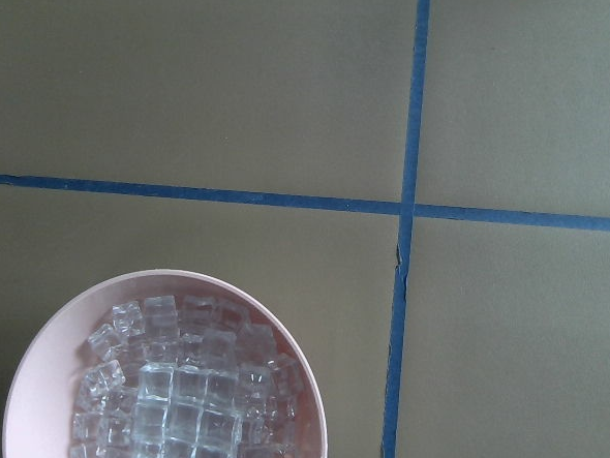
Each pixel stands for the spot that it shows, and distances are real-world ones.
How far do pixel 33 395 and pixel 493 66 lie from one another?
1.363 ft

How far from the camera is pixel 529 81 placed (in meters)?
0.383

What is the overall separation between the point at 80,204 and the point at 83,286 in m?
0.071

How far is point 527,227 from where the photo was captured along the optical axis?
14.61 inches

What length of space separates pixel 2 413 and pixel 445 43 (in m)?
0.479

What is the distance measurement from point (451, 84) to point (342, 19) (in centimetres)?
10.6

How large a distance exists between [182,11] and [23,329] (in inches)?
12.09

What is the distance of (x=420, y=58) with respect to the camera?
1.291 ft

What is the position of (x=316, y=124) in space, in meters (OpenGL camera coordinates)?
(0.010, 0.086, -0.396)

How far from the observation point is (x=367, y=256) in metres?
0.380

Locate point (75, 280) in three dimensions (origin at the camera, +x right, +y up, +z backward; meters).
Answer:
(-0.195, -0.044, -0.402)

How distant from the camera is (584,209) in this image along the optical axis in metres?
0.369

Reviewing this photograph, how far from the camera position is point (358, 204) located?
15.19 inches

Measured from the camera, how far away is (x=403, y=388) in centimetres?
36.7

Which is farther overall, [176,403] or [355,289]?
[355,289]

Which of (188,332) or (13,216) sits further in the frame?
(13,216)

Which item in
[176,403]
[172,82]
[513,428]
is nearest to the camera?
[176,403]

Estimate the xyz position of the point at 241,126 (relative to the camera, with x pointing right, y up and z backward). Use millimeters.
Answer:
(-54, 86, -402)

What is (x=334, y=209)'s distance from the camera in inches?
15.26

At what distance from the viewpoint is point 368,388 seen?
36.9cm

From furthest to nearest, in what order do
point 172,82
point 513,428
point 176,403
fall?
point 172,82 → point 513,428 → point 176,403

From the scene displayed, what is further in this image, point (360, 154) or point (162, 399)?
point (360, 154)

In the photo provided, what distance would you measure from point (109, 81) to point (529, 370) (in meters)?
0.419
